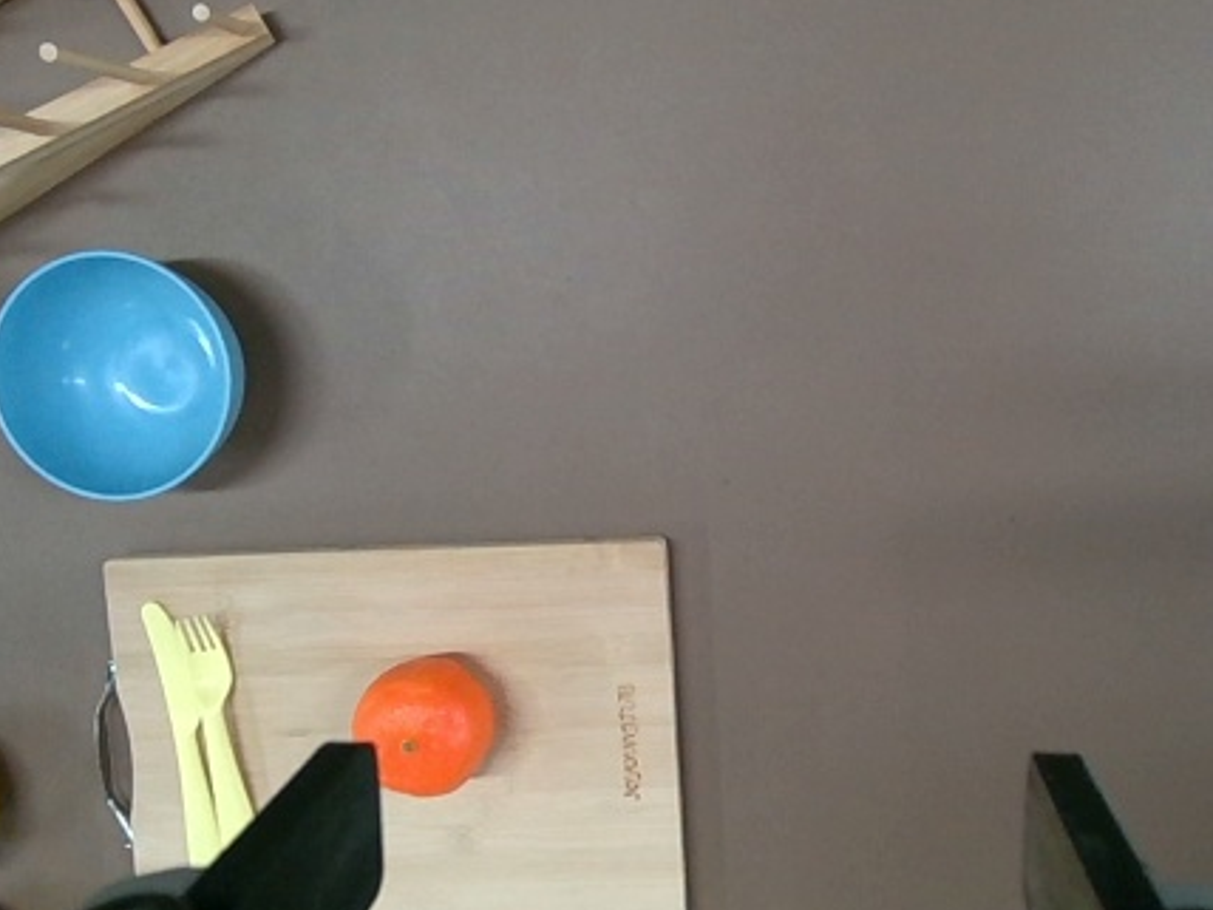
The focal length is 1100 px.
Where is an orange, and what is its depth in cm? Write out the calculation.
Pixel: (429, 718)
Opposite edges: (397, 667), (461, 784)
Size in the image = √((461 − 397)² + (784 − 667)²) = 133 px
Actual size ≈ 7.2 cm
Distance from the camera = focal length × actual size / size in the image = 1100 × 7.2 / 133 = 59.5 cm
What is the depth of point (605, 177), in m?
0.622
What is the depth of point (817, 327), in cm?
62.7
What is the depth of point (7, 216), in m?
0.627
